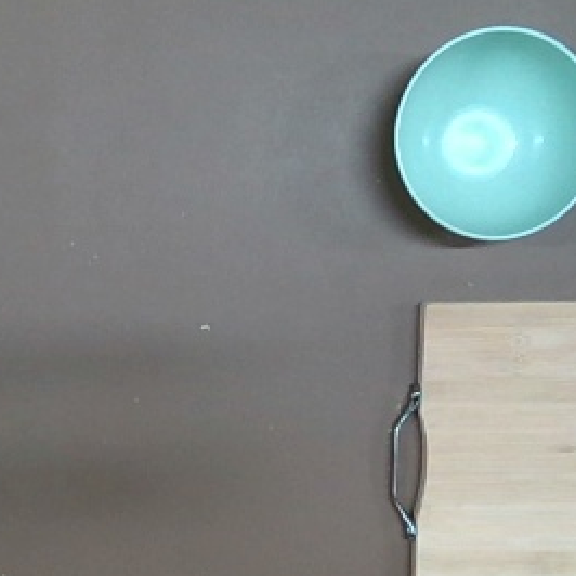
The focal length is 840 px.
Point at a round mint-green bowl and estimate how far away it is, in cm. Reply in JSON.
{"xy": [501, 118], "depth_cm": 56.8}
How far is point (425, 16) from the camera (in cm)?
57.1
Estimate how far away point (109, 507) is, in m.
0.632
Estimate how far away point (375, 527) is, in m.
0.629
